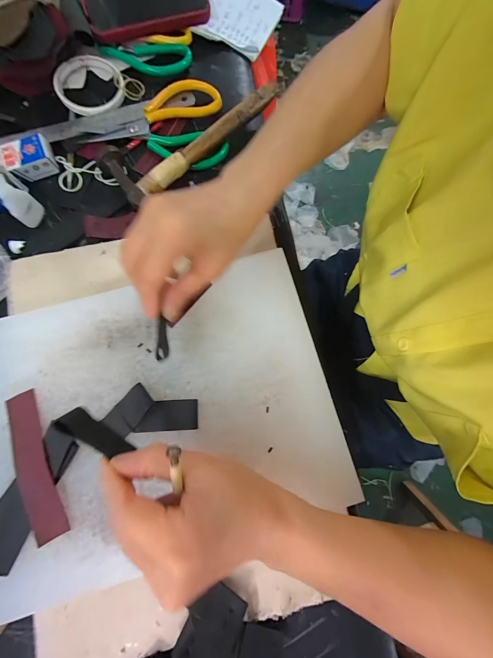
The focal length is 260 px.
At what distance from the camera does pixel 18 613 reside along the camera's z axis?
214mm

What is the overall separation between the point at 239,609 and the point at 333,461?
0.15 m

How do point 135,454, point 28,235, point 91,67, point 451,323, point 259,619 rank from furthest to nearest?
point 91,67
point 28,235
point 259,619
point 451,323
point 135,454

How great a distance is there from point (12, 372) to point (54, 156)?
0.899 ft

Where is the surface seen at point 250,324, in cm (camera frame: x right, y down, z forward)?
(0.4, -0.5, 26.6)

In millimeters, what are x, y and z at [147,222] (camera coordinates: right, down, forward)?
(-68, -73, 180)

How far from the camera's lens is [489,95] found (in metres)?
0.18

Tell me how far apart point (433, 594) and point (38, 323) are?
0.38 meters

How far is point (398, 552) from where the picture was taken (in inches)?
7.19

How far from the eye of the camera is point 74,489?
0.757 feet

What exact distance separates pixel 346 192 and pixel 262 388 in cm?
125.7

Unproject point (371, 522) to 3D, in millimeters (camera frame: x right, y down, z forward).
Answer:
(96, 148, 200)

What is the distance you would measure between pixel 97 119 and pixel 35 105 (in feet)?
0.31

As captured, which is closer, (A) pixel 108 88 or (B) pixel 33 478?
(B) pixel 33 478

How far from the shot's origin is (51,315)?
259 millimetres

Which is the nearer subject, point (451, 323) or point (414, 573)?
point (414, 573)

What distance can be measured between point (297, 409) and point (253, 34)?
554mm

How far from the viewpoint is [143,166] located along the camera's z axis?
0.34 meters

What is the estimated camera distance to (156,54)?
1.225 ft

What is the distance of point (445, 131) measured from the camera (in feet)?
0.70

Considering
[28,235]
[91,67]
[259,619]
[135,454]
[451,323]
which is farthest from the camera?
[91,67]

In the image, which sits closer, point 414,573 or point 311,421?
point 414,573

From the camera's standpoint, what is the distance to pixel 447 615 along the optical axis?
0.16 meters
